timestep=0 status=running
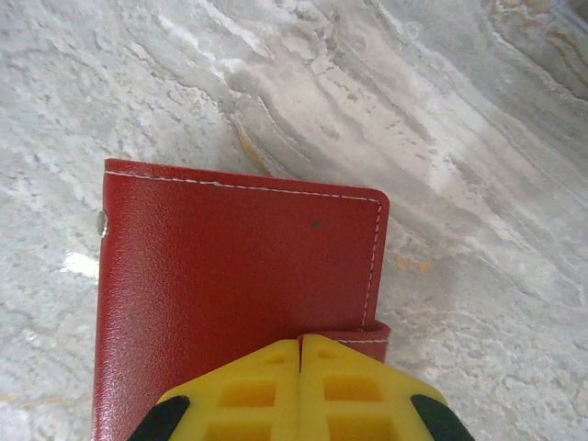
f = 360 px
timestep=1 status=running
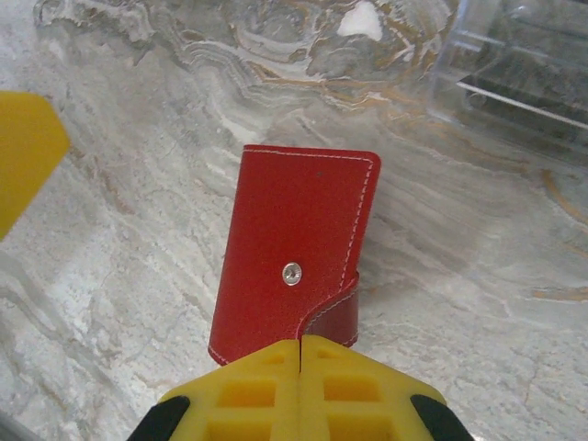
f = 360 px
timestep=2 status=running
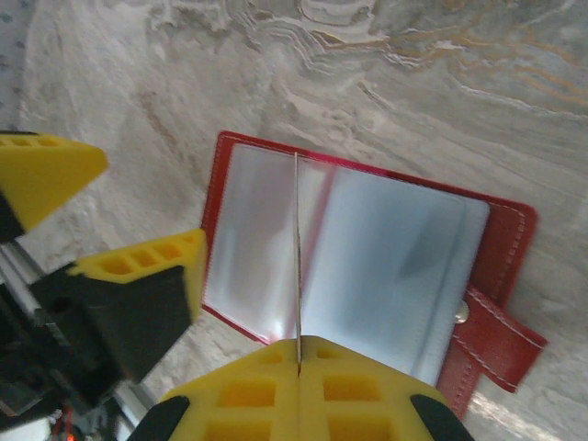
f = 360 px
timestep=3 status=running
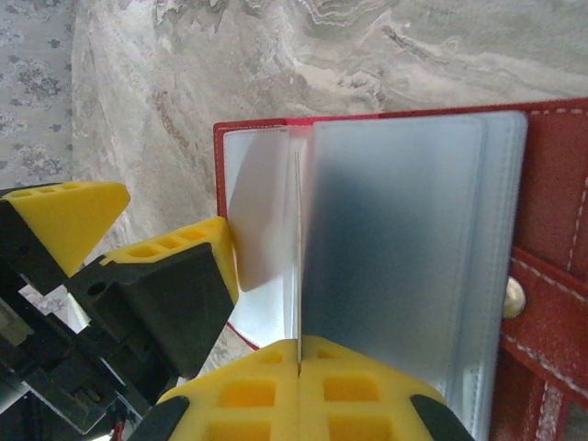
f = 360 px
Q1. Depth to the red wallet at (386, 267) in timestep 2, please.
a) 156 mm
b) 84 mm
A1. a

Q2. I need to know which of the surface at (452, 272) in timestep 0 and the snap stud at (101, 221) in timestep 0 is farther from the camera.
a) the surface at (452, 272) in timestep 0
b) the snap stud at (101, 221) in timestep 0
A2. a

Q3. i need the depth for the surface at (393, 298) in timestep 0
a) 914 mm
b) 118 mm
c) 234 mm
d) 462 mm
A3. b

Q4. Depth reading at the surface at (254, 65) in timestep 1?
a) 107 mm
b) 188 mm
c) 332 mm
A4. b

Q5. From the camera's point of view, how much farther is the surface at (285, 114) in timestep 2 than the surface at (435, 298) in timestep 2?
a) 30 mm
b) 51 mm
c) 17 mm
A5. b

